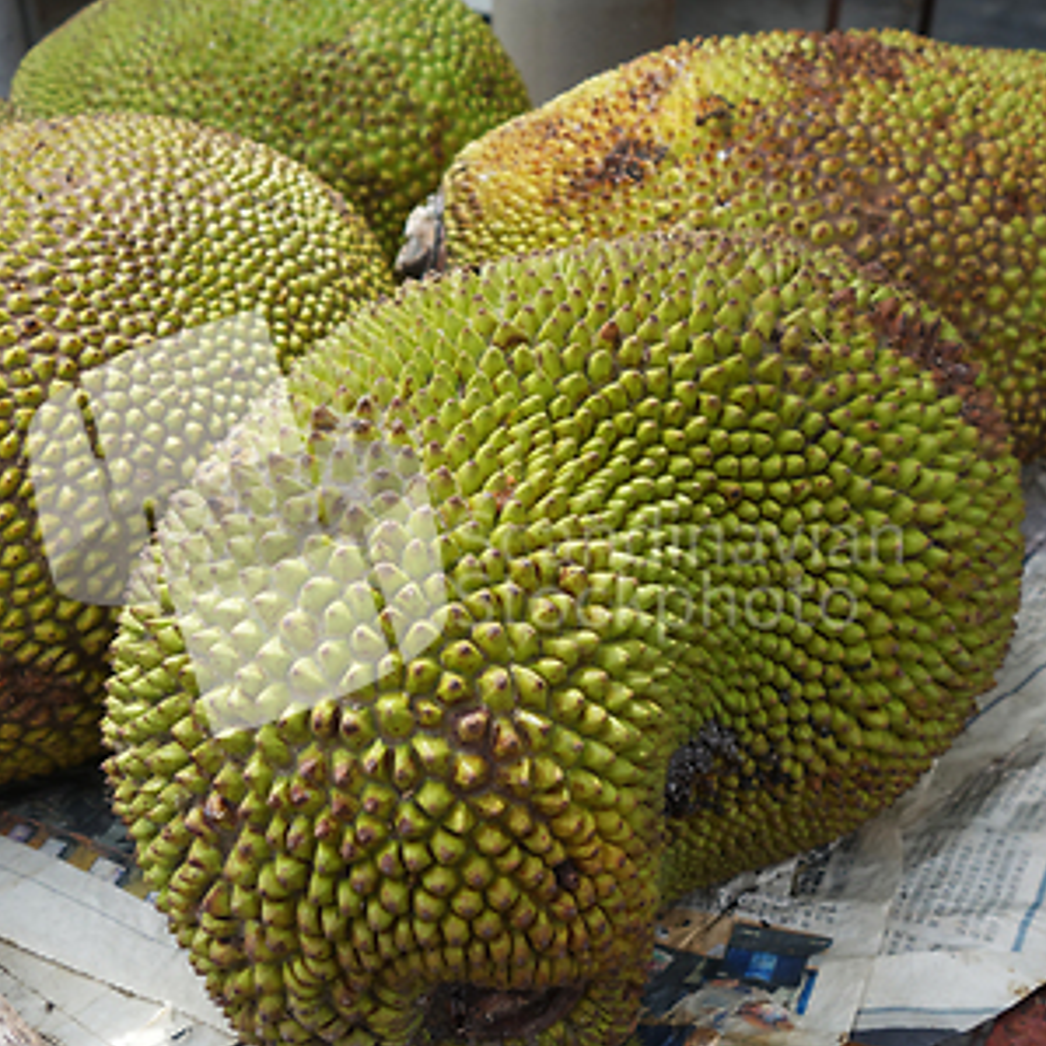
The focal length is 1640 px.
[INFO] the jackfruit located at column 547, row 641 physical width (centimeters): 25.3
